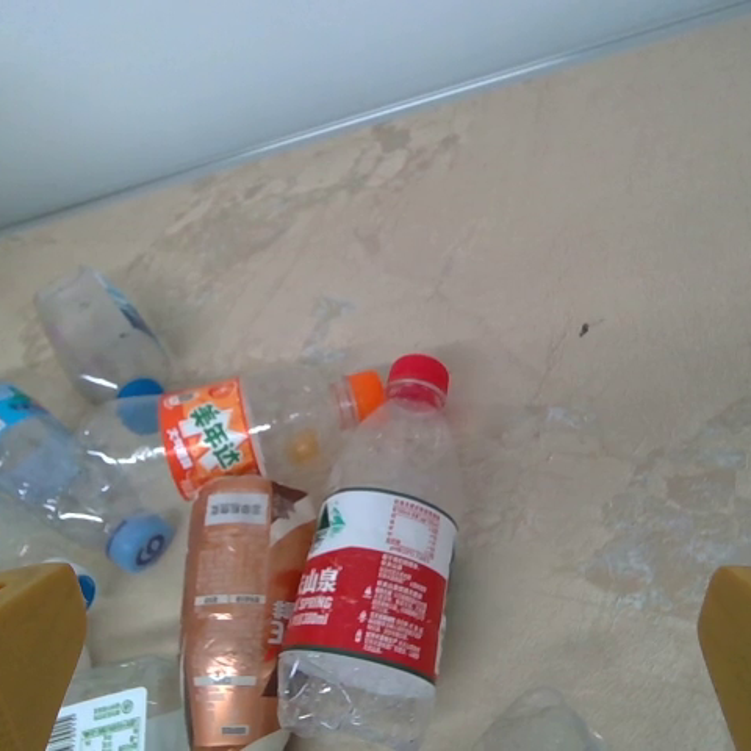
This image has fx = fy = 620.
Would the orange-labelled bottle at pixel (227, 438) need to travel left to come in line with the gripper, which stays still?
Answer: no
Relative to the red-capped bottle at pixel (376, 603), is the orange-labelled bottle at pixel (227, 438) up or down in the image?
Answer: up
When the orange-labelled bottle at pixel (227, 438) is moved to the red-capped bottle at pixel (376, 603), does it go right or left in the photo?
Answer: right
